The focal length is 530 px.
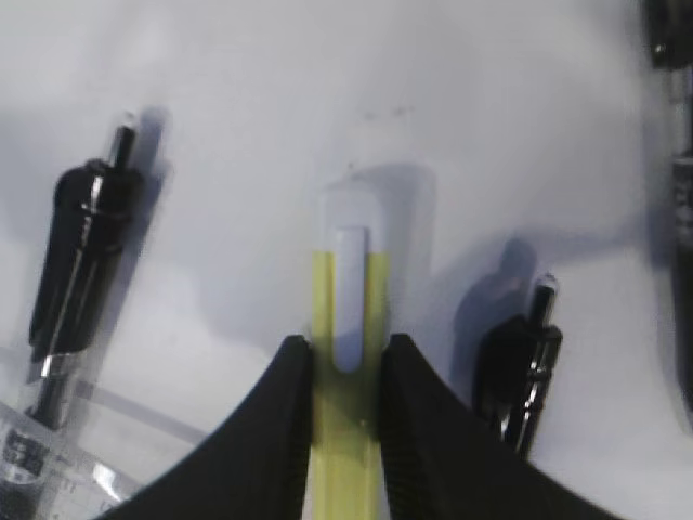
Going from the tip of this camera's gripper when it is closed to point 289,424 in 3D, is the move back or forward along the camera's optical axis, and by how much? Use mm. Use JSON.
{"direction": "back", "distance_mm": 38}

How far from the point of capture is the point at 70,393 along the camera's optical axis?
12.9 centimetres

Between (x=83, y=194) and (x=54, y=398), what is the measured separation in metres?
0.052

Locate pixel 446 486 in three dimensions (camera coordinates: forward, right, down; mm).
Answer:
(65, 12, 30)

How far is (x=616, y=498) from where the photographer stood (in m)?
0.133

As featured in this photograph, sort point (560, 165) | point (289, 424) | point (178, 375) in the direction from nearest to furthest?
point (289, 424) < point (560, 165) < point (178, 375)

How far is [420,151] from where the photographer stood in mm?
111

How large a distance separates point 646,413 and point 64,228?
13.6 centimetres

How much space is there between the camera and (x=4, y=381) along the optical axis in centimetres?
13.5

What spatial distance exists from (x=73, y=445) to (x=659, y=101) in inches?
6.26

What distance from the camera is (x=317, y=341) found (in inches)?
4.38

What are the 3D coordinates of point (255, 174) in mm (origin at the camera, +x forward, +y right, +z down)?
(116, -20, -14)

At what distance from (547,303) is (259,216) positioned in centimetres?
6.5

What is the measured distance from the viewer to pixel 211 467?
7.1 cm

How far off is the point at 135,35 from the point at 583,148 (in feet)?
0.307

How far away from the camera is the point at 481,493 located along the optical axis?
6.4cm

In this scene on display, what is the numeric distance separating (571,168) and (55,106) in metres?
0.109

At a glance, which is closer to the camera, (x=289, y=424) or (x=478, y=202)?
(x=289, y=424)

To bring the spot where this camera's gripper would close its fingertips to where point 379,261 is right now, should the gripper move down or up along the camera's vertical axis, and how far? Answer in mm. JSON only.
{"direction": "up", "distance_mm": 21}

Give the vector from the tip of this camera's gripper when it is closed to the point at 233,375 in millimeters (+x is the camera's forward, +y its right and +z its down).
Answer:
(9, -27, 8)

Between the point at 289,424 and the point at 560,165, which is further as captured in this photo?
the point at 560,165

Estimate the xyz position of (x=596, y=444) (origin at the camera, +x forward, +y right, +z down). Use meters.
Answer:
(0.129, 0.059, 0.049)

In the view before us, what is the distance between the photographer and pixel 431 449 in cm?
7.5

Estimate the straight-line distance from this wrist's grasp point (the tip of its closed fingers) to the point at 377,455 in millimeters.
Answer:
25

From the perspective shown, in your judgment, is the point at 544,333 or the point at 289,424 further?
the point at 544,333

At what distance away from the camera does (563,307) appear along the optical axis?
0.119 meters

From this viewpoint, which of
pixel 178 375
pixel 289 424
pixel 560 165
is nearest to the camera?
pixel 289 424
